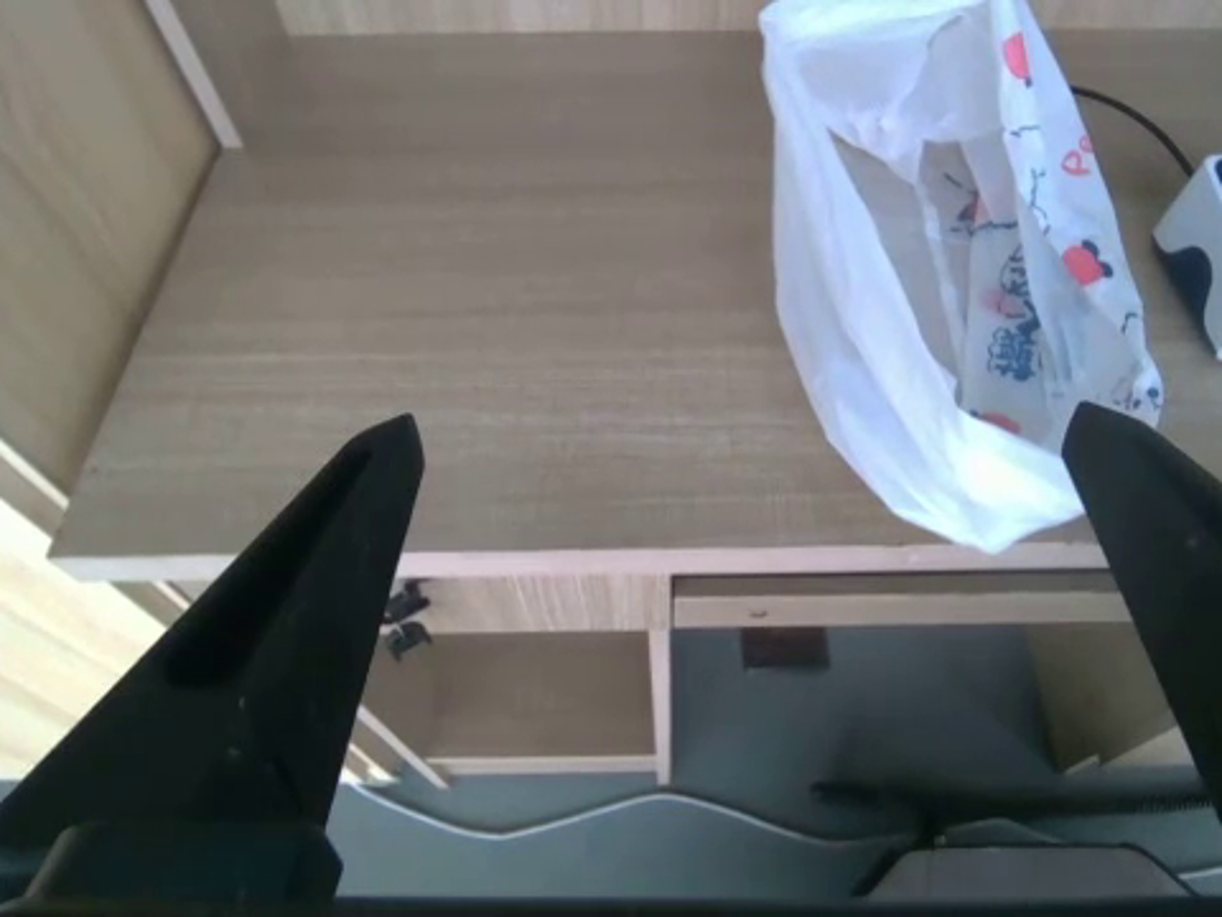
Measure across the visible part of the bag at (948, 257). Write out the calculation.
True span ≈ 20.0 cm
Endpoints: (779, 308), (1111, 209)
Span in the image = sqrt((1111 - 779)^2 + (308 - 209)^2) = 346 px
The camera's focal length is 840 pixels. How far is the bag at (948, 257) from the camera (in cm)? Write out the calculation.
Distance = focal length * true span / span in the image = 840 * 20.0 / 346 = 48.6 cm
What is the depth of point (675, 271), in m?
0.538
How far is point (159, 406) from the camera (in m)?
0.476
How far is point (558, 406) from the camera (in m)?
0.477
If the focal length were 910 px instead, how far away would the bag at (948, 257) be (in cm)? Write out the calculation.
Distance = focal length * true span / span in the image = 910 * 20.0 / 346 = 52.6 cm
